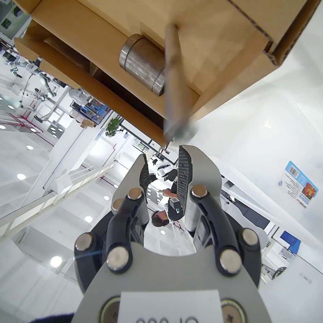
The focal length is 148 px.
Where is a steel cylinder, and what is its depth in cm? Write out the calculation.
Pixel: (142, 61)
Edges: (135, 79), (160, 47)
Size in pixels = √((160 - 135)² + (79 - 47)²) = 41 px
True size ≈ 5.4 cm
Distance from the camera = focal length · true size / size in pixels = 148 · 5.4 / 41 = 19.5 cm
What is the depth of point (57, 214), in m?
3.245
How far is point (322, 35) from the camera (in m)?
0.074
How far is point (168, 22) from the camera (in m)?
0.146
